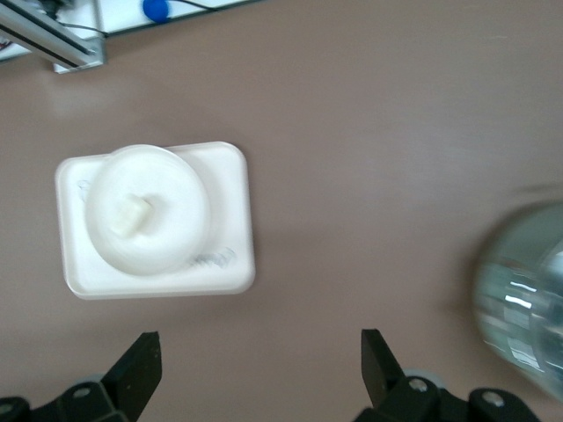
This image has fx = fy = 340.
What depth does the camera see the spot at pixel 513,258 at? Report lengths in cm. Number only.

39.0

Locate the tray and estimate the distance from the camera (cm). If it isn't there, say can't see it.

231,255, 50.0 cm

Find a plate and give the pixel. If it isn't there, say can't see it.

181,198

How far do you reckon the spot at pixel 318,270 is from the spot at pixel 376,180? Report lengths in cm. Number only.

15.2

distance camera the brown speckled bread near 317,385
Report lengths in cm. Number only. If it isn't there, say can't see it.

can't see it

